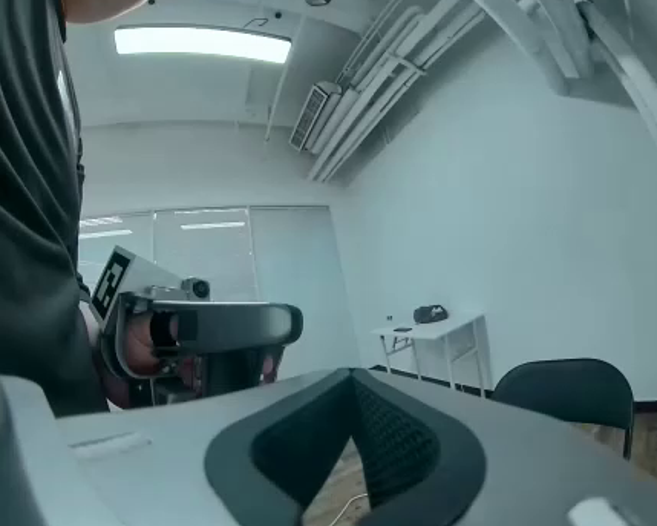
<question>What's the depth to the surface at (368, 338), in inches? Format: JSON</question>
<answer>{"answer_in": 115.1}</answer>
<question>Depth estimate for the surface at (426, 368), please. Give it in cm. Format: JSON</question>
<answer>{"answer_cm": 224.8}</answer>
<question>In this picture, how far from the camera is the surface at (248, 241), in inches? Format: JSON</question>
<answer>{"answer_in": 108.1}</answer>
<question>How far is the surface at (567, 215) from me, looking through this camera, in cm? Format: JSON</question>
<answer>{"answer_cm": 98.4}</answer>
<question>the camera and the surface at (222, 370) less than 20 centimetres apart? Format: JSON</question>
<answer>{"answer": true}</answer>
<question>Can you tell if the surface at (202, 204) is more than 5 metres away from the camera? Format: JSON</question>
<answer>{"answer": false}</answer>
